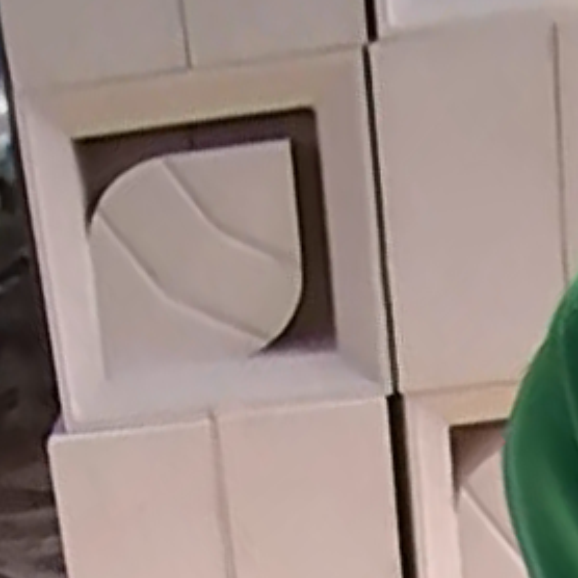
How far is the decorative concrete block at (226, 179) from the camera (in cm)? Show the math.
Edge pixels: (195, 68), (224, 410)
Physical size ≈ 21.3 cm
Apparent size = √((224 − 195)² + (410 − 68)²) = 343 px
Focal length ≈ 1340 px
Distance = focal length × physical size / apparent size = 1340 × 21.3 / 343 = 83.2 cm
